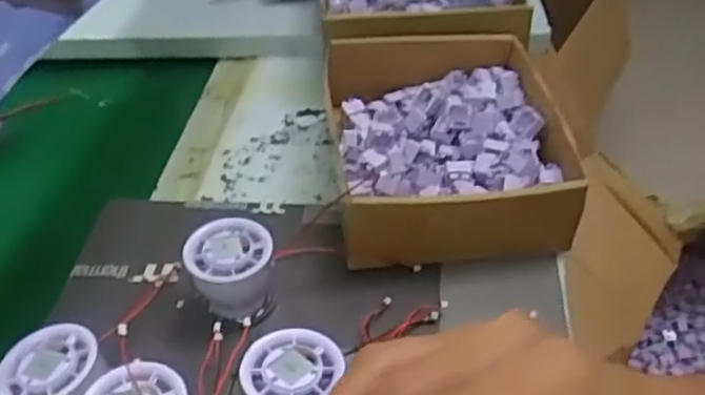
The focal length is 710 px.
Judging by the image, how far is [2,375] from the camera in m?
0.40

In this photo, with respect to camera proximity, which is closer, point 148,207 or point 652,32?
point 148,207

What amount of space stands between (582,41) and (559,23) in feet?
0.23

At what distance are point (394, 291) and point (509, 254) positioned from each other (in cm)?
9.4

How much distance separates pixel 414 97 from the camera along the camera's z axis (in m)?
0.64

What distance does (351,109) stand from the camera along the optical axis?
63.0cm

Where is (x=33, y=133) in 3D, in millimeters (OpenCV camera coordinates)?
(-310, -62, 690)

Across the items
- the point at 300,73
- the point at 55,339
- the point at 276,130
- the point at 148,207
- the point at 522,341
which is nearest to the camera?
the point at 522,341

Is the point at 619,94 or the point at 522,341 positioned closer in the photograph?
the point at 522,341

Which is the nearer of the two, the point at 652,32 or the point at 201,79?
the point at 201,79

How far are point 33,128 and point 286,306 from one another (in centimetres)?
34.9

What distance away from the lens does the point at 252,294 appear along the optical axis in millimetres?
478

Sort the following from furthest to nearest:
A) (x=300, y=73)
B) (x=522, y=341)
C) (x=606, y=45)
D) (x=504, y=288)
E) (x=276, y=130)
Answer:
(x=606, y=45) → (x=300, y=73) → (x=276, y=130) → (x=504, y=288) → (x=522, y=341)

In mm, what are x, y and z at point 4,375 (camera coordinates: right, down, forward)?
(-198, 101, 404)

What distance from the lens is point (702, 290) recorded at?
1.09 metres

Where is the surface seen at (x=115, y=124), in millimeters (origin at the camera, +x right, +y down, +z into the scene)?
(-237, -73, 708)

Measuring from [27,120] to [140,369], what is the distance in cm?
38.3

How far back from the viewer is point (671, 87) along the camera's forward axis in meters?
1.77

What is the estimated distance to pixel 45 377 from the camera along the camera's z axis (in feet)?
1.31

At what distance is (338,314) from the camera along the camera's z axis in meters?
0.50

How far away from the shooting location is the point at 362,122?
61.6cm

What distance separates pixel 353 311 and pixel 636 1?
1454 millimetres

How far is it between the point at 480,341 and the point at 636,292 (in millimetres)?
768
